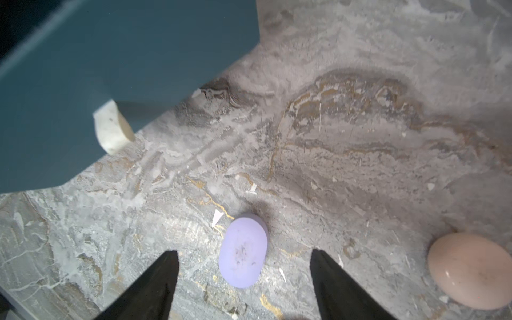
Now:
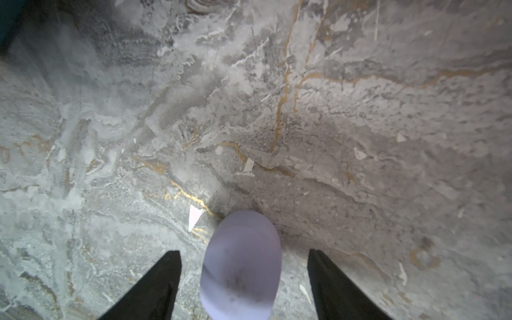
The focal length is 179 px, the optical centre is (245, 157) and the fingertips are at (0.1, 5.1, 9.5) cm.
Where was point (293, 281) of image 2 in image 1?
[275, 265]
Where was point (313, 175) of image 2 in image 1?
[289, 196]
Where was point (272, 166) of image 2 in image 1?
[266, 189]
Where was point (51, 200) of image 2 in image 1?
[122, 199]
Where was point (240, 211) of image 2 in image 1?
[246, 215]
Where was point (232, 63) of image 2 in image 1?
[249, 132]
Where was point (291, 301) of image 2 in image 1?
[273, 281]
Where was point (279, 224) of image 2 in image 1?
[269, 225]
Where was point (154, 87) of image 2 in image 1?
[205, 138]
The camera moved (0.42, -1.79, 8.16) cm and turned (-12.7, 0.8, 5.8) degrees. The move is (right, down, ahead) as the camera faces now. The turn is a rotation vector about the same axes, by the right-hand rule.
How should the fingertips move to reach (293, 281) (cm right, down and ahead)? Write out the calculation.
Match in image 1: (275, 265)
Lens distortion: small
With the camera's turn undone = (275, 265) rotated by (12.7, -0.8, -5.8) degrees = (277, 213)
Shift in y = 213 - 281 = -68 px
Pixels from centre = 213 - 157 = 56 px
Depth = (focal length * move down - pixels from centre * move ahead) / shift = (179 * (-1.79) - 56 * 8.16) / (-68) = (-320.41 - 456.96) / (-68) = -777.37 / (-68) = 11.4 cm
Right of the camera ~ 3.1 cm
Down from the camera ~ 7.4 cm
From the fingertips = (right, down, depth) - fingertips = (3.1, 7.4, 11.4) - (0.1, 5.1, 9.5) = (3.0, 2.3, 1.9) cm
Would closing now pinch that exact spot? no
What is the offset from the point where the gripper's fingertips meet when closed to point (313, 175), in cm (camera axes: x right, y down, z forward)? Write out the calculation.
Match in image 1: (289, 196)
Lens distortion: small
With the camera's turn undone = (289, 196) rotated by (12.7, -0.8, -5.8) degrees = (287, 151)
Shift in x = 287 - 313 = -26 px
Pixels from centre = 287 - 245 = 42 px
Depth = (focal length * move right - pixels from centre * move ahead) / shift = (179 * 0.42 - 42 * 8.16) / (-26) = (75.18 - 342.72) / (-26) = -267.54 / (-26) = 10.3 cm
Right of the camera = (x - centre x) * depth / focal length = (313 - 245) * 10.3 / 179 = 3.9 cm
Down from the camera = (y - centre y) * depth / focal length = (175 - 157) * 10.3 / 179 = 1.0 cm
From the fingertips = (right, down, depth) - fingertips = (3.9, 1.0, 10.3) - (0.1, 5.1, 9.5) = (3.8, -4.1, 0.8) cm
Would closing now pinch that exact spot? no
